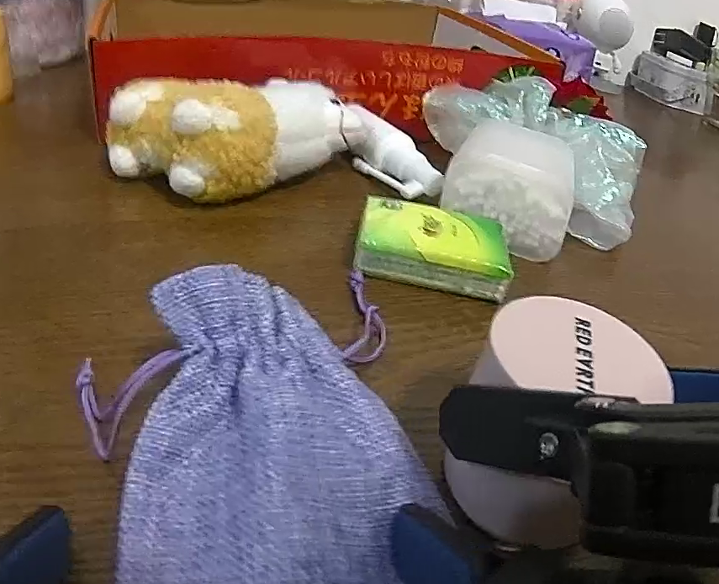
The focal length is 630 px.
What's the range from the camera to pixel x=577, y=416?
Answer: 125 millimeters or so.
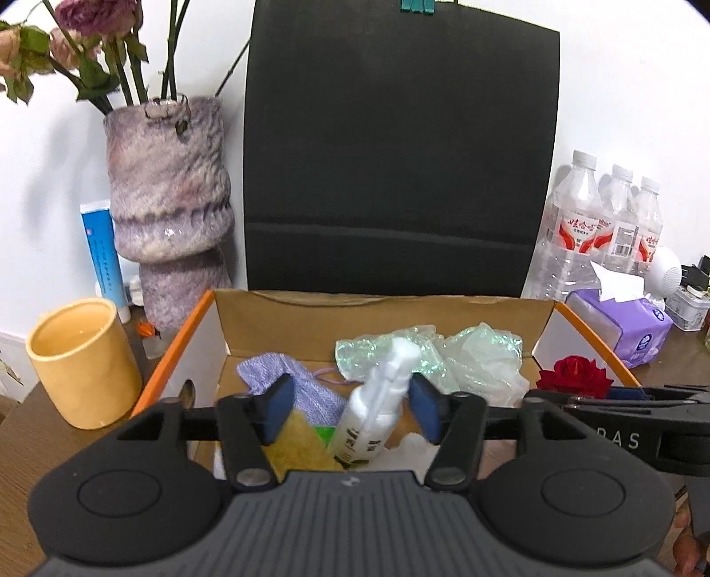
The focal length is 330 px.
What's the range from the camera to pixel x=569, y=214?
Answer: 319 millimeters or so.
